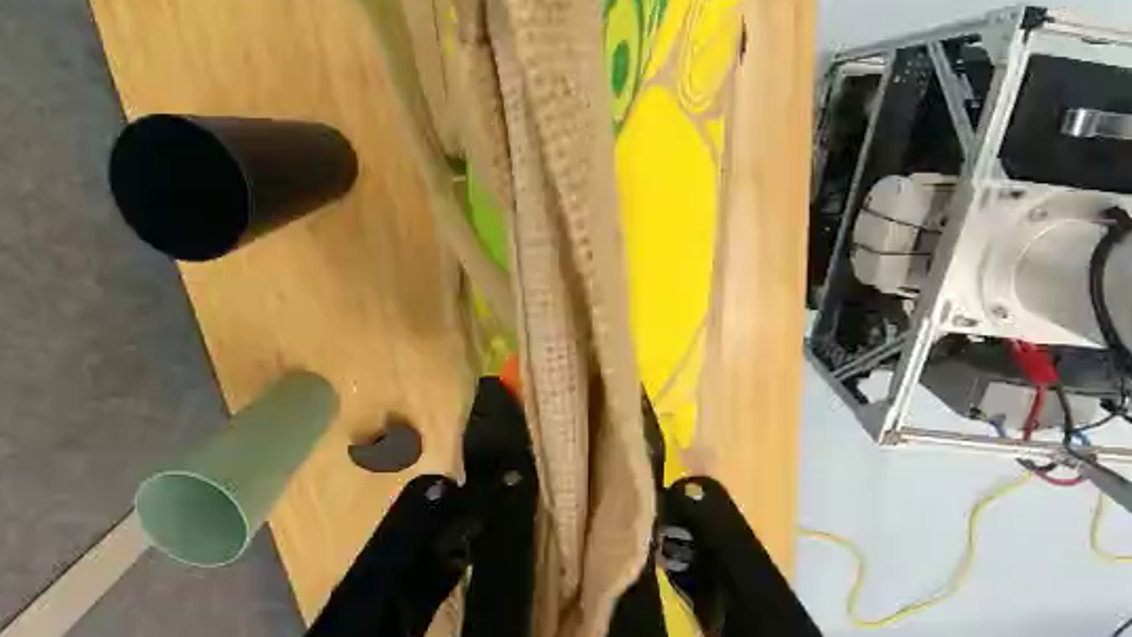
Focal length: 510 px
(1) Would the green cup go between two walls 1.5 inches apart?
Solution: no
